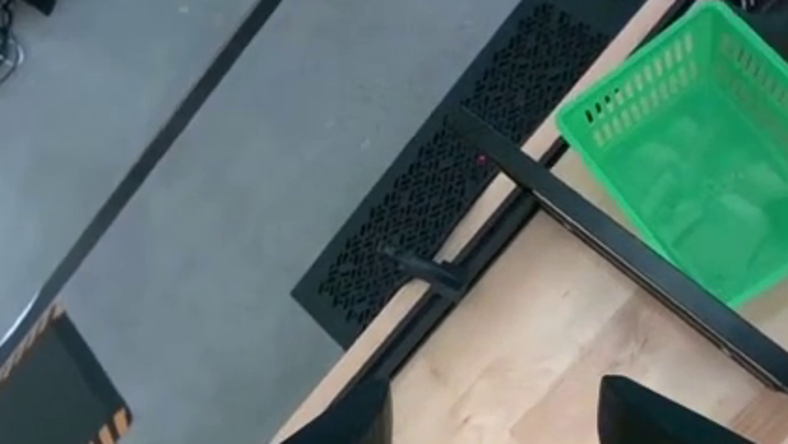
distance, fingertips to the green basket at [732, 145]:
34cm
